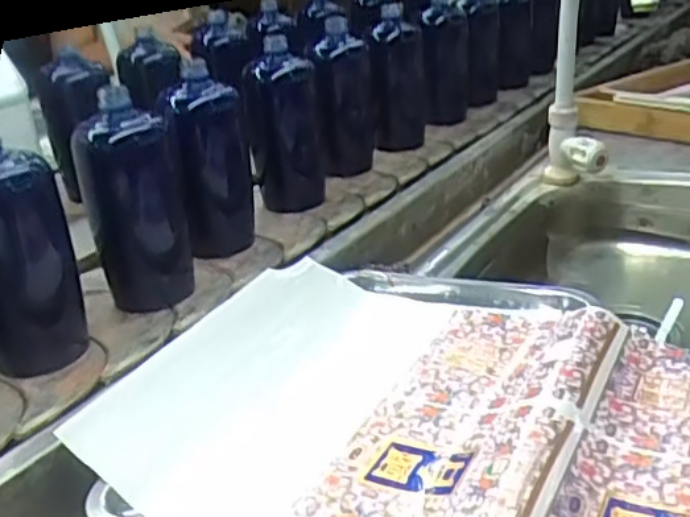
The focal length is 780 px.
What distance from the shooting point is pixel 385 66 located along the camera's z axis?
106.3cm

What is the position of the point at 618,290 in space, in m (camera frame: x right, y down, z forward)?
(0.320, 0.038, 0.898)

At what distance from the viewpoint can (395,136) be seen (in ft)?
3.66

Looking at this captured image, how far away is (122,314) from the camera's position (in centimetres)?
71.9

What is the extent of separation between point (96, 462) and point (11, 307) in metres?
0.17

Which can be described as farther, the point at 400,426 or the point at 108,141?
the point at 108,141

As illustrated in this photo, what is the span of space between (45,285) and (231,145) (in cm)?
25.7

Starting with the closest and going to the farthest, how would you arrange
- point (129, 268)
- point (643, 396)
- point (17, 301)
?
point (643, 396) → point (17, 301) → point (129, 268)

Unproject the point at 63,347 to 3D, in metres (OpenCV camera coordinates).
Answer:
(-0.230, 0.073, 0.650)

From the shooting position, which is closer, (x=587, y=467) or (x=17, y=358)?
(x=587, y=467)

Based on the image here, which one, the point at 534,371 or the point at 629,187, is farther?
the point at 629,187

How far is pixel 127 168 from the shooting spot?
68.0 cm

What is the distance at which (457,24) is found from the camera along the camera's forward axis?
122.1 centimetres

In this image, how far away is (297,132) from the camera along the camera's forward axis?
90.6 cm

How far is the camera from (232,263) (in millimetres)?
784

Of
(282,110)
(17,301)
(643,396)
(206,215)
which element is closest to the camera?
(643,396)

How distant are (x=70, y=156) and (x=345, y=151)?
39.8 centimetres

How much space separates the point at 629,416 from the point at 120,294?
45.3cm

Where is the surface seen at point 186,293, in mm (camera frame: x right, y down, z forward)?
(-148, 33, 737)

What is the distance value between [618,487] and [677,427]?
0.07 metres

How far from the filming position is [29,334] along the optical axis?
24.76 inches

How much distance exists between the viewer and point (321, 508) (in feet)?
1.53

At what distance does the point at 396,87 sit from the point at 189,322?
555mm
